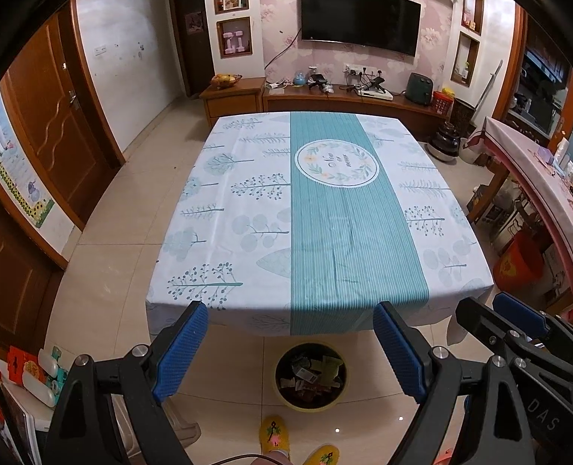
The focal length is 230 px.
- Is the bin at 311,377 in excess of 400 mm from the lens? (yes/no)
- Yes.
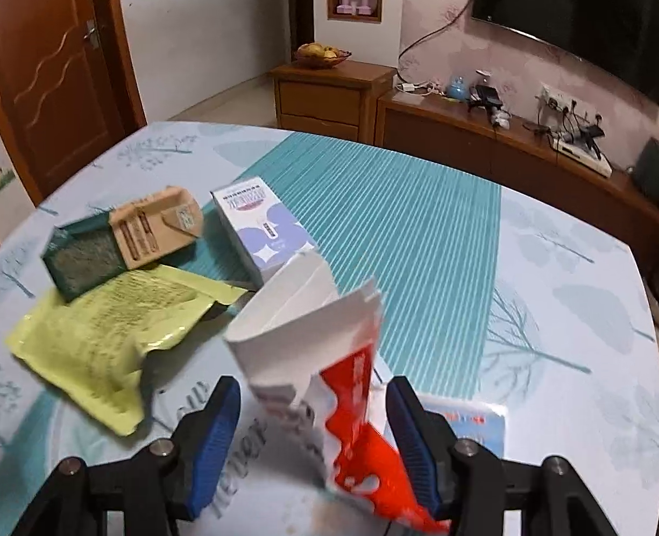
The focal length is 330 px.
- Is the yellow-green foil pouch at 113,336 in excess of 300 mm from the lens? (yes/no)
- No.
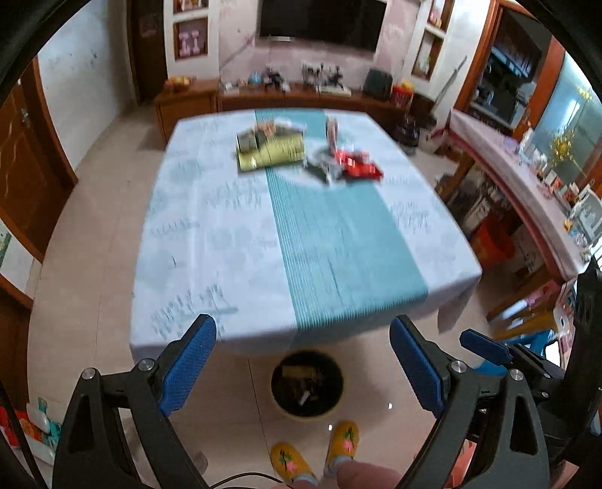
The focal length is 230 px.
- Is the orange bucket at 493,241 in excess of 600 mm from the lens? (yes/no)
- Yes.
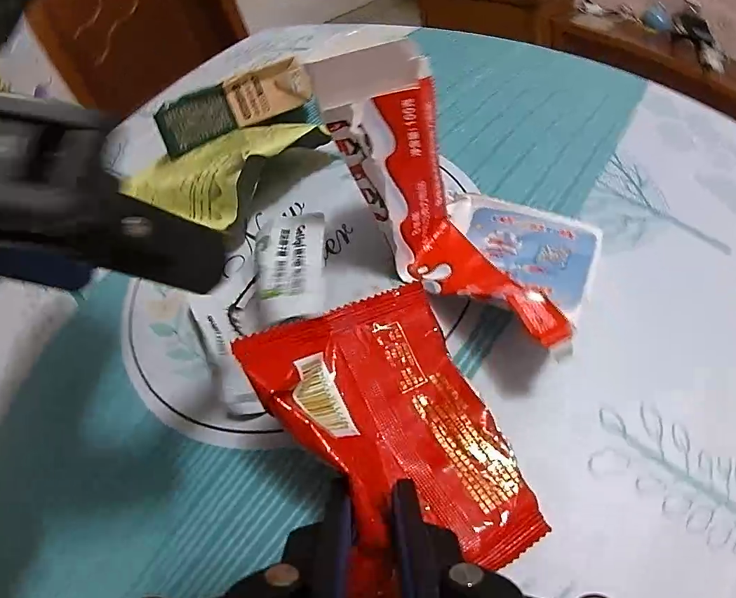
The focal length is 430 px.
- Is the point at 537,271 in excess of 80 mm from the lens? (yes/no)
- Yes.
